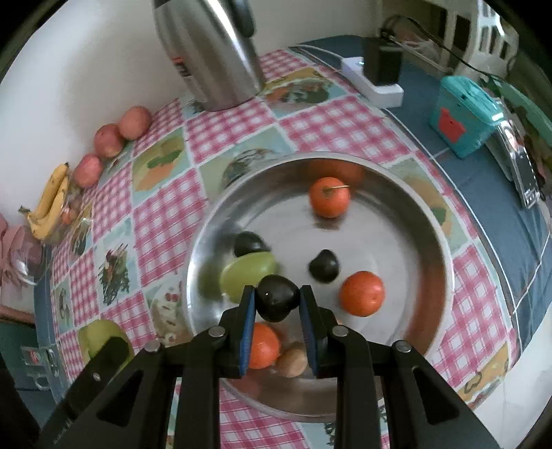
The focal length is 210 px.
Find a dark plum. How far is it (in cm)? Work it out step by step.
Pixel: (277, 302)
Opposite edges: (259, 281), (289, 312)
Size in the image = √((289 − 259)² + (312 − 281)²) = 43 px
Actual size ≈ 2.4 cm
Distance = focal length × actual size / size in the image = 210 × 2.4 / 43 = 11.7 cm
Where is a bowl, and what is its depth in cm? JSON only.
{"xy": [437, 242], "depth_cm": 13.4}
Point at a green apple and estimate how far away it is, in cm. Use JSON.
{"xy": [249, 275], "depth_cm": 16.1}
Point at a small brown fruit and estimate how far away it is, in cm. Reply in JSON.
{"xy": [293, 362], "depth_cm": 14.6}
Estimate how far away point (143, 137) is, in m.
0.323
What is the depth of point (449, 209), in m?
0.166
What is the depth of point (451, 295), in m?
0.118
